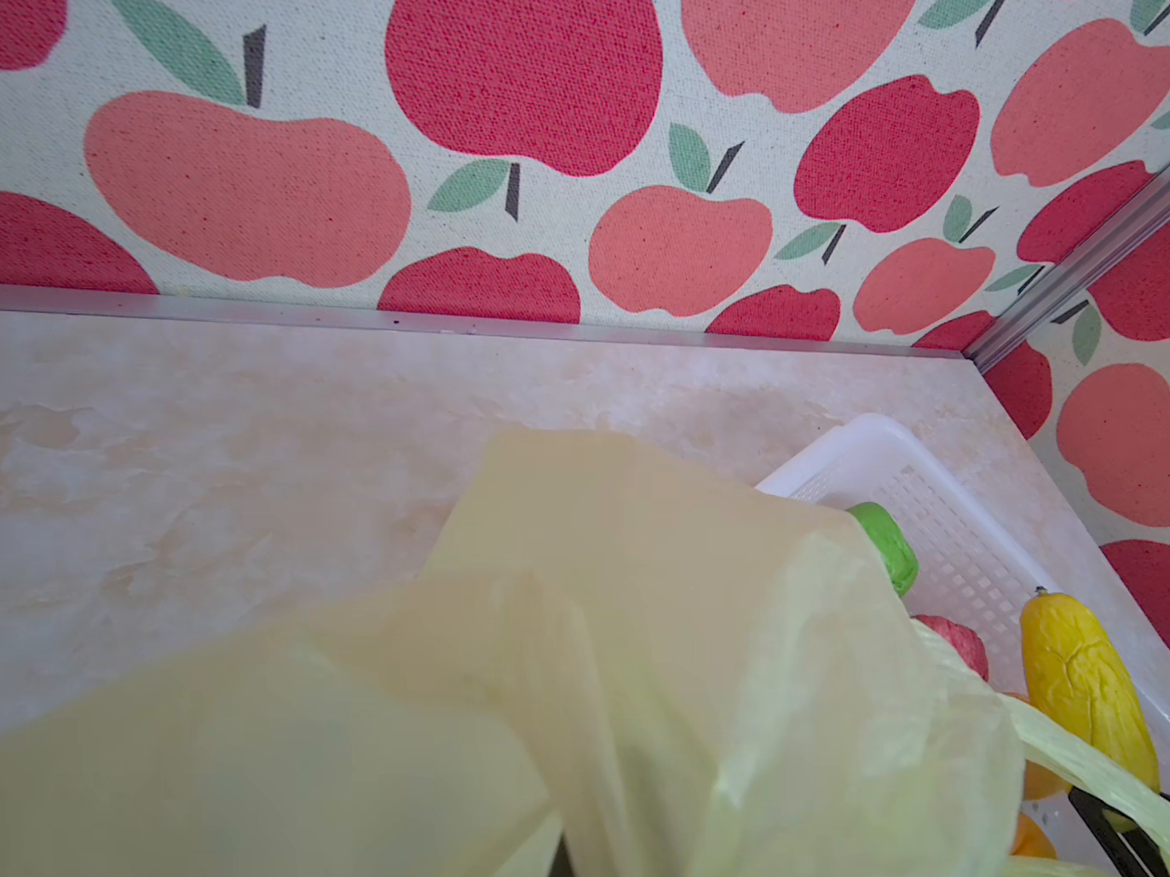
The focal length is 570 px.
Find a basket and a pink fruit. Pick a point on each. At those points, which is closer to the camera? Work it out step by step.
Basket: at (866, 459), depth ≈ 44.5 cm
Pink fruit: at (252, 197), depth ≈ 39.2 cm
Depths: 39.2 < 44.5
Closer to the camera: pink fruit
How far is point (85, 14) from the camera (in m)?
0.30
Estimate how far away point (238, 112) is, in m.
0.35
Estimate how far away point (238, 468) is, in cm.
36.3
